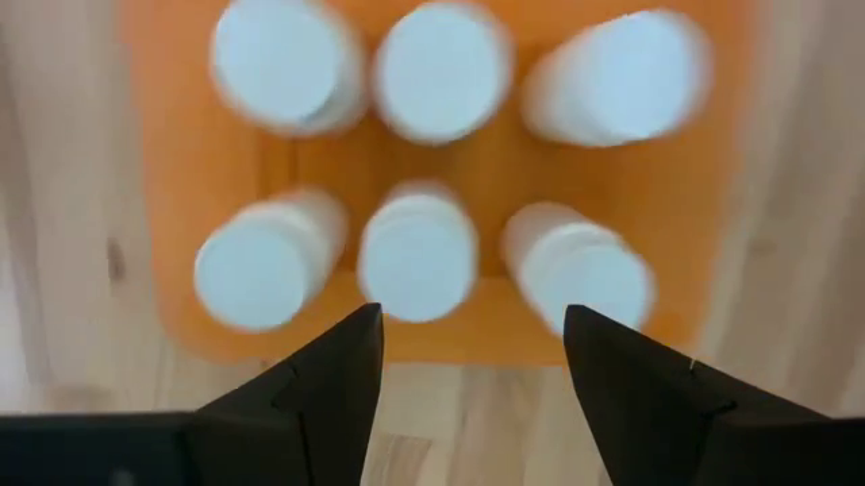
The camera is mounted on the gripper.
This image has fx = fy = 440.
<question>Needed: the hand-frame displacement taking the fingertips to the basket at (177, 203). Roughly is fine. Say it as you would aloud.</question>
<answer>Left fourteen centimetres, up zero centimetres and forward eleven centimetres.</answer>
